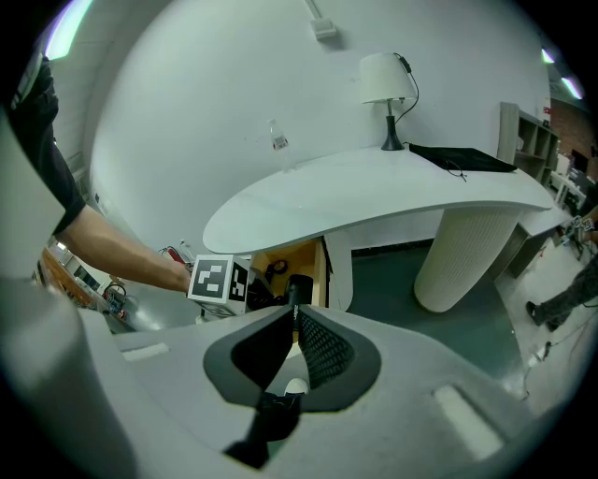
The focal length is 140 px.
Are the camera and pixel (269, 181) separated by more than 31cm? Yep
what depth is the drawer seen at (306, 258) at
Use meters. Around 0.494m
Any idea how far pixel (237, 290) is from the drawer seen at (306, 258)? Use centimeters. Around 32.5cm
